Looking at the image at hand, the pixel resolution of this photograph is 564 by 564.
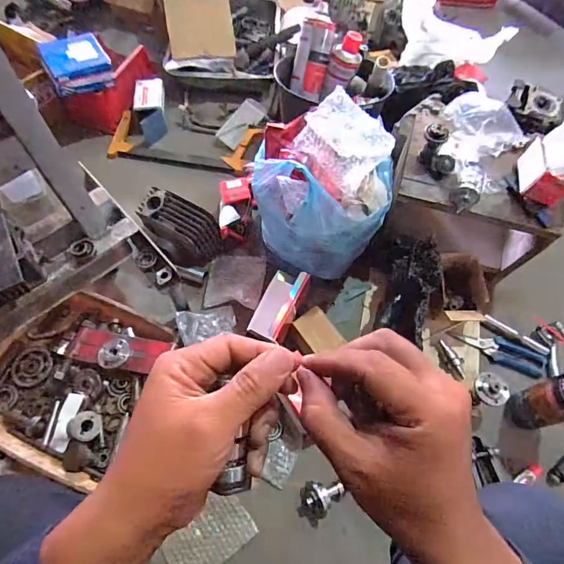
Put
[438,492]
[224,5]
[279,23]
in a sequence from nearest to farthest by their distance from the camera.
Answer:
1. [438,492]
2. [224,5]
3. [279,23]

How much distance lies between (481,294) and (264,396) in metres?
0.679

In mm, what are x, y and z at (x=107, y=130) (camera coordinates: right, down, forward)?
(-455, -395, 1072)

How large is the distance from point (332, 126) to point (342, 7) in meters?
0.762

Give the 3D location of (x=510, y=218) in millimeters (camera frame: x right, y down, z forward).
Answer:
(384, -106, 692)

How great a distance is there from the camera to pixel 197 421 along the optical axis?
22.1 cm

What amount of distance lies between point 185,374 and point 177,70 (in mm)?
1038

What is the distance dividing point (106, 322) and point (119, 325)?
2.6cm

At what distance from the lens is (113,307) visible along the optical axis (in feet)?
2.572

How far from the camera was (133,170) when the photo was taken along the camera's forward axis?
1141 millimetres

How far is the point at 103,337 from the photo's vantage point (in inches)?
29.53

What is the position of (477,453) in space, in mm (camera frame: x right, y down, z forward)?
(327, 287, 689)

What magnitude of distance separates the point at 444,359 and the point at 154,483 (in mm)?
674

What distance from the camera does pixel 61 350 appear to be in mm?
761

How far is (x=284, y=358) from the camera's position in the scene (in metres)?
0.245

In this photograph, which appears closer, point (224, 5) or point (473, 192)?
point (473, 192)

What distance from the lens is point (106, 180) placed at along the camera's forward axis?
1.115m

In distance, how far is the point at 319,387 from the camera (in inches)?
9.44

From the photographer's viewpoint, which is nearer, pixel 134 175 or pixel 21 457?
pixel 21 457

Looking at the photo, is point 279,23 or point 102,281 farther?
point 279,23

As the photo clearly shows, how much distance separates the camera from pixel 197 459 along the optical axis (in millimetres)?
221

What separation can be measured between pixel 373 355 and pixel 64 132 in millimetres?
1082

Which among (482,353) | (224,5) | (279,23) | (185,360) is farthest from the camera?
(279,23)
